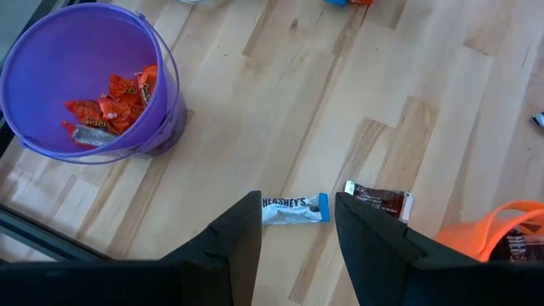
Query: Toward the dark bar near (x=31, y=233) in the image: is the orange-wrapped candy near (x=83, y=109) moved up or down?
Result: down
Query: On which side of the orange-wrapped candy do the gripper's jaws appear in the photo, left or right?
Result: right
Query: Holding the camera still, in which sideways direction must the dark bar be moved to be centred in the image?
Result: right
Query: Would the fingertips stop short of being level with the dark bar if the gripper moved 10 inches the way it points?
Result: no
